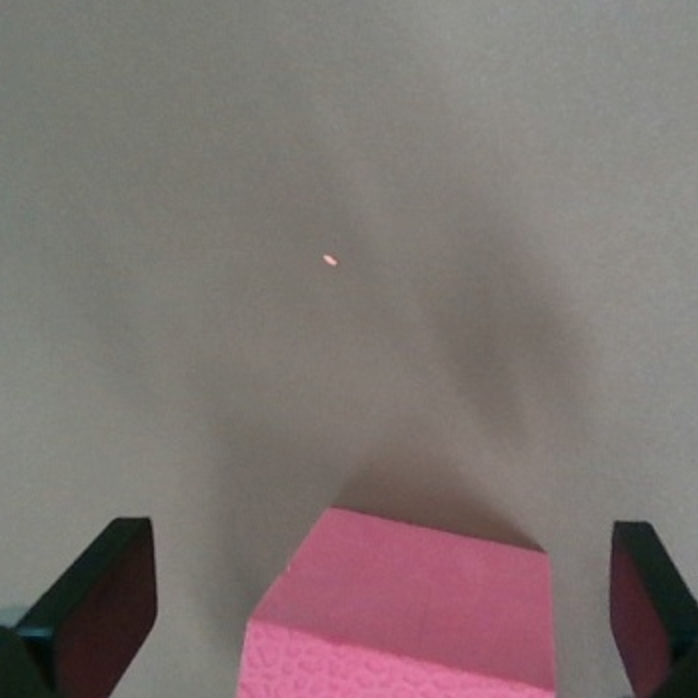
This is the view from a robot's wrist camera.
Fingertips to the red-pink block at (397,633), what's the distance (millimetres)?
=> 17
